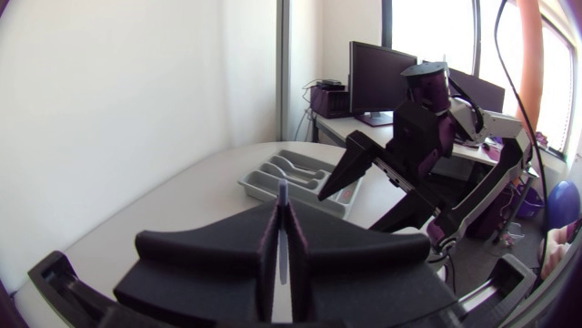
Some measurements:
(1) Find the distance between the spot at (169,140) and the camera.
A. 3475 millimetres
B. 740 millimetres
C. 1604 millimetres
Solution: B. 740 millimetres
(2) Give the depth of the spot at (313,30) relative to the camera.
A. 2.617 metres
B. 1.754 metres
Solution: B. 1.754 metres
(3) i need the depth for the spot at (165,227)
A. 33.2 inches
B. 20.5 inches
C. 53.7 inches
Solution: B. 20.5 inches
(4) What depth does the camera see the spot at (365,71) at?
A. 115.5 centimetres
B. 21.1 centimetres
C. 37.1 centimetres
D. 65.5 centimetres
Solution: A. 115.5 centimetres
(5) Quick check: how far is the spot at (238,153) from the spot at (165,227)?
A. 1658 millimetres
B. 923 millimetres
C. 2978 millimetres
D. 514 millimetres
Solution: D. 514 millimetres
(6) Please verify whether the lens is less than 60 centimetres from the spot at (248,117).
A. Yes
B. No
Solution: B. No
